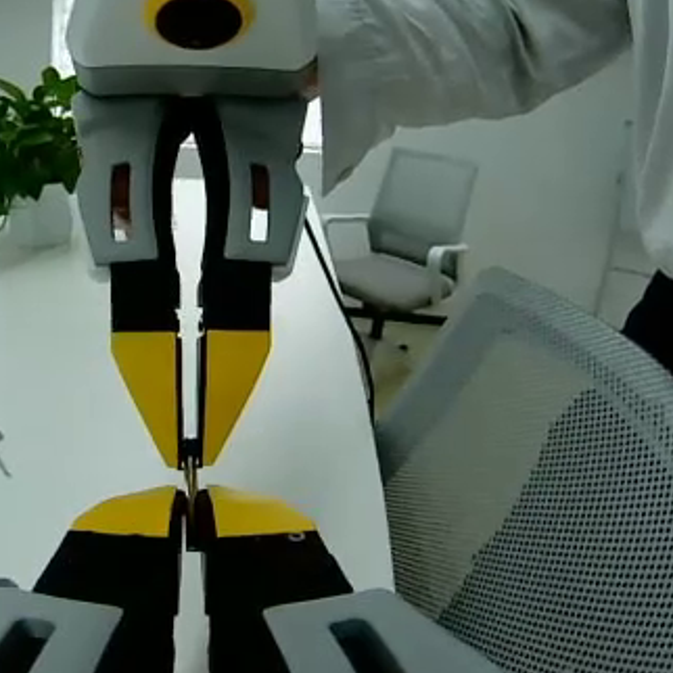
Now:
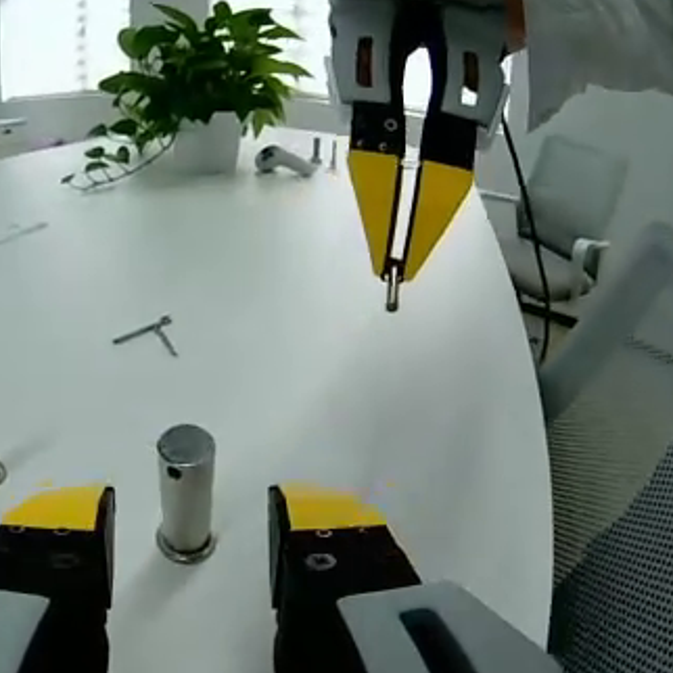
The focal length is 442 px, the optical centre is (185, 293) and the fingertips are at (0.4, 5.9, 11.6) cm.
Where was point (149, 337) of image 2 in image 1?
out of view
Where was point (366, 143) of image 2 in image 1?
[131, 321]
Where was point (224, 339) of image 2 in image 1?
[57, 448]
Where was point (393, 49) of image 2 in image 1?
[157, 171]
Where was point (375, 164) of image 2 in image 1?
[145, 343]
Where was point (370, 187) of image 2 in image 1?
[144, 369]
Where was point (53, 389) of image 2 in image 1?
out of view
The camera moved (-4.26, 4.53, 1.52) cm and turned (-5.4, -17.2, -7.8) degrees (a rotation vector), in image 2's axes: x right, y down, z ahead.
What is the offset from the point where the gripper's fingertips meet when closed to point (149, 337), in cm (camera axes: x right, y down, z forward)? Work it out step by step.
In image 1: out of view, so can't triangulate
Depth: about 31.8 cm
Right of the camera = (x - centre x) * depth / focal length = (149 - 185) * 31.8 / 442 = -2.6 cm
Down from the camera = (y - centre y) * depth / focal length = (337 - 293) * 31.8 / 442 = 3.2 cm
From the fingertips = (right, down, depth) - fingertips = (-2.6, 3.2, 31.8) - (0.4, 5.9, 11.6) = (-3.0, -2.7, 20.2) cm
If I closed now, would that point be between the fingertips? no
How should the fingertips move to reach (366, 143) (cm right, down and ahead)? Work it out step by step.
In image 1: (131, 321)
Lens distortion: too large to triangulate
Depth: about 15.0 cm
Right of the camera: about 6.8 cm
Down from the camera: about -5.7 cm
From the fingertips = (right, down, depth) - fingertips = (6.8, -5.7, 15.0) - (0.4, 5.9, 11.6) = (6.4, -11.6, 3.4) cm
If I closed now, would that point be between the fingertips? no
